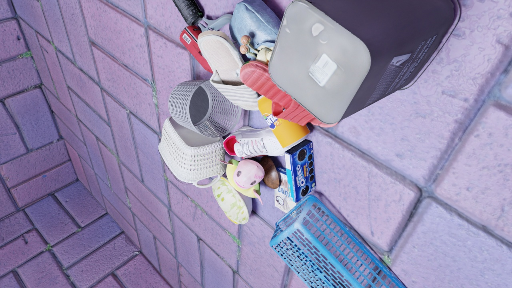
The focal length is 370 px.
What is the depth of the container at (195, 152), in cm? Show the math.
Opposite edges: (158, 144), (224, 171)
Real size across the view: about 23.0 cm
Size in the image = sqrt((224 - 158)^2 + (171 - 144)^2) = 71 px
Distance from the camera = focal length * real size / size in the image = 370 * 23.0 / 71 = 119.9 cm
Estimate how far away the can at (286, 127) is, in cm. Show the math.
Opposite edges: (261, 96), (291, 146)
Real size across the view: about 14.3 cm
Size in the image = sqrt((291 - 261)^2 + (146 - 96)^2) = 58 px
Distance from the camera = focal length * real size / size in the image = 370 * 14.3 / 58 = 91.2 cm
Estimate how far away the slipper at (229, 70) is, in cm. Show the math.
Opposite edges: (208, 30), (245, 109)
Real size across the view: about 21.4 cm
Size in the image = sqrt((245 - 208)^2 + (109 - 30)^2) = 87 px
Distance from the camera = focal length * real size / size in the image = 370 * 21.4 / 87 = 91.0 cm
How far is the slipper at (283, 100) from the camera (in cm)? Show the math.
Opposite edges: (248, 61), (327, 127)
Real size across the view: about 22.5 cm
Size in the image = sqrt((327 - 248)^2 + (127 - 61)^2) = 103 px
Distance from the camera = focal length * real size / size in the image = 370 * 22.5 / 103 = 80.8 cm
